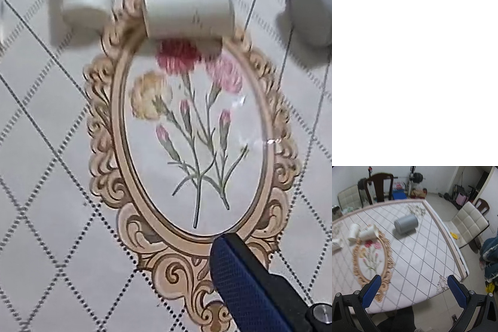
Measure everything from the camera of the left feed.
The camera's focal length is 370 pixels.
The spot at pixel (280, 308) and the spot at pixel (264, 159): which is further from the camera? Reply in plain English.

That's the spot at pixel (264, 159).

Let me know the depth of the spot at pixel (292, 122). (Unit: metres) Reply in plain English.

I'd estimate 0.391m.

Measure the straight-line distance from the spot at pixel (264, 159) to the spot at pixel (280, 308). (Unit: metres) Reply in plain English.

Roughly 0.296m.

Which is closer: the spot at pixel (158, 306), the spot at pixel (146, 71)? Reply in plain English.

That would be the spot at pixel (158, 306).

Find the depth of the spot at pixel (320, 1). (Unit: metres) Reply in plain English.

Somewhere near 0.362m.

